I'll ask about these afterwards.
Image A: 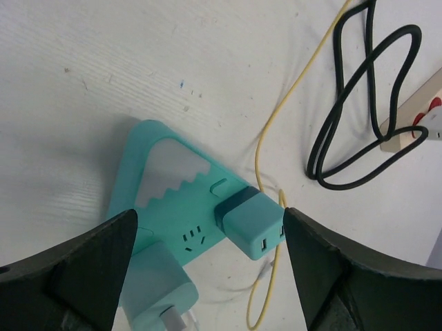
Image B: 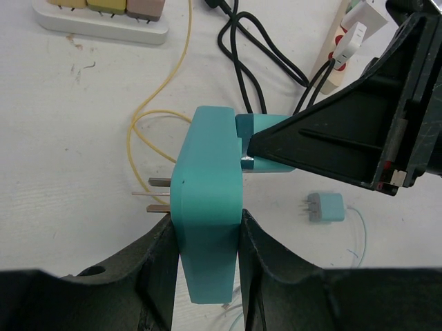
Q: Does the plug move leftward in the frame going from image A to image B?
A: no
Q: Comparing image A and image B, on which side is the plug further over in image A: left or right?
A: left
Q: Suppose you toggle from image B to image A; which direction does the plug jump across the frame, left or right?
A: left
